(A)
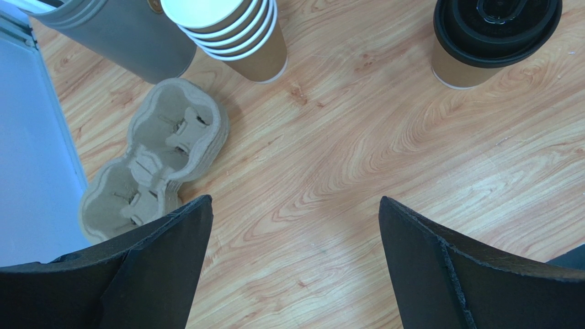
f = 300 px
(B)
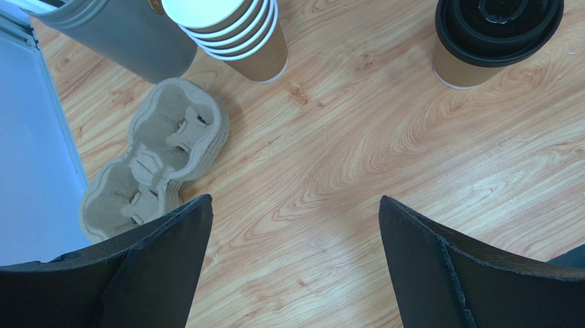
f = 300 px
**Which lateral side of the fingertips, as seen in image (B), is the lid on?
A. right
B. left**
A

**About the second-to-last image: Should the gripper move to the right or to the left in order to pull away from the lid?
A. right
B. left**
B

